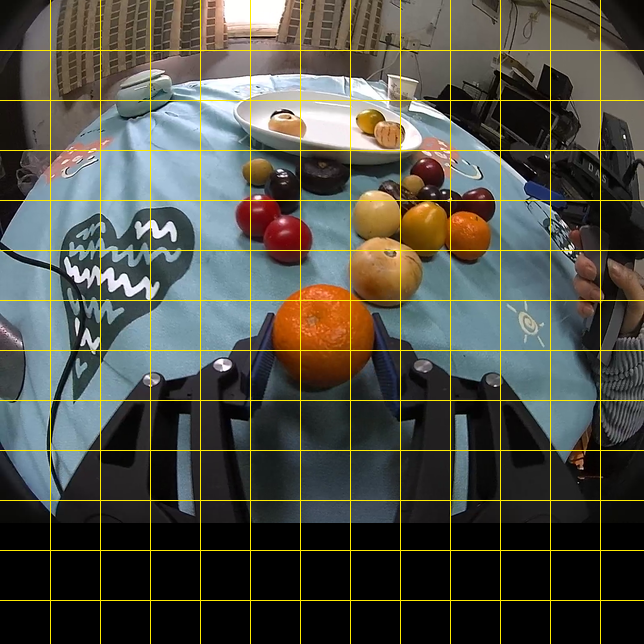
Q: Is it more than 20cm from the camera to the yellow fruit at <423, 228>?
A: No
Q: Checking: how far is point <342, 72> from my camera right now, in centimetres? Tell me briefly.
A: Close to 98cm.
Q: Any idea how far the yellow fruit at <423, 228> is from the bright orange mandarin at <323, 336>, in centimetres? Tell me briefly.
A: Around 12cm, point to point.
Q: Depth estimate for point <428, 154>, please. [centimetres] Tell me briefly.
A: Around 33cm.
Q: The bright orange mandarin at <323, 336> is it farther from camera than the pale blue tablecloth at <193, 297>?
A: No
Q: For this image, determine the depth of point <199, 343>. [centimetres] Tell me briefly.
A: 12cm.
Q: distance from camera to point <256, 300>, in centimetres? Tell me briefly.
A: It's roughly 14cm from the lens.
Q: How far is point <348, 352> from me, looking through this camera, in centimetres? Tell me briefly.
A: The camera is 9cm from point <348, 352>.
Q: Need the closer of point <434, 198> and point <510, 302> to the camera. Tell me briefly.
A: Point <510, 302> is closer to the camera.
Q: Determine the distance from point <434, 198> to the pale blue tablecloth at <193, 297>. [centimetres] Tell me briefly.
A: Best guess: 21cm.
